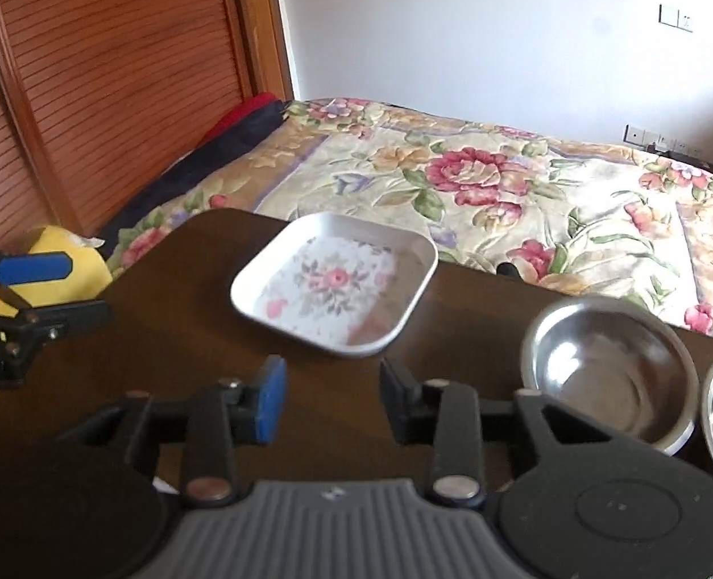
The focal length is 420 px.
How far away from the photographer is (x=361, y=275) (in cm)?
37.8

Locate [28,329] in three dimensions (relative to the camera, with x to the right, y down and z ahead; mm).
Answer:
(-154, 22, 154)

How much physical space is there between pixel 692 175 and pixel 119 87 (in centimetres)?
158.2

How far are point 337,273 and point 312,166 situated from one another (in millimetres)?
748

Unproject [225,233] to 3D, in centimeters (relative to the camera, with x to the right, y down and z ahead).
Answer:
(-14.6, -6.2, 45.2)

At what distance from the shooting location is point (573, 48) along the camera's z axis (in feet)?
4.869

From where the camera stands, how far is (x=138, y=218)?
0.837 m

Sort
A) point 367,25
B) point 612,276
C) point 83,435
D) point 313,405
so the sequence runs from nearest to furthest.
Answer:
1. point 83,435
2. point 313,405
3. point 612,276
4. point 367,25

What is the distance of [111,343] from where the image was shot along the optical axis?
0.340 metres

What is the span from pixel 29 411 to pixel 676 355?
526 mm

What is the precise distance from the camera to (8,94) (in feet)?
1.803

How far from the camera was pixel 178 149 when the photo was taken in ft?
3.425

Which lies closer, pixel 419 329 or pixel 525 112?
pixel 419 329

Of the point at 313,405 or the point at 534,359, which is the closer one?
the point at 534,359

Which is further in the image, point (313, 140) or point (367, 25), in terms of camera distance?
point (367, 25)

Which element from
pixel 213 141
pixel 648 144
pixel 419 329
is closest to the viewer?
pixel 419 329

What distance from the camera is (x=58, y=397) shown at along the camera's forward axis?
0.295 metres

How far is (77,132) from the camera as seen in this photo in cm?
74.2

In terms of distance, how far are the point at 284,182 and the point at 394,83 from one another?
136.3cm

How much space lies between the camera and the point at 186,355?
0.327 meters

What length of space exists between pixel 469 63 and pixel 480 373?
1933mm

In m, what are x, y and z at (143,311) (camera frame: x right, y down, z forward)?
(-0.204, 0.023, 0.368)

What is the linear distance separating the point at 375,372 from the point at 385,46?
2.055 meters
